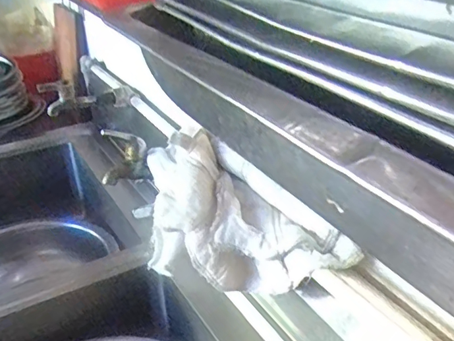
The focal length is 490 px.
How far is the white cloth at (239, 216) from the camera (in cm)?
59.5
